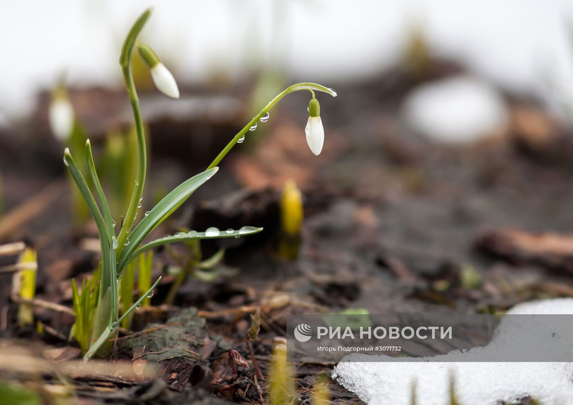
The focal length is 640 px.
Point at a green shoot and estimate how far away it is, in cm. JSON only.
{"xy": [167, 206], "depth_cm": 24.1}
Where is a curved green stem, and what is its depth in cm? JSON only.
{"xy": [138, 128], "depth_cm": 23.3}
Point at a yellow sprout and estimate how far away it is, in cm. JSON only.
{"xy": [27, 285], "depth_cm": 29.5}
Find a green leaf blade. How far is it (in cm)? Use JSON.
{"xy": [195, 237], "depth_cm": 23.7}
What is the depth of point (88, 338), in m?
0.259
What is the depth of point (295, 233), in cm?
35.7
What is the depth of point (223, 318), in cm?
29.3
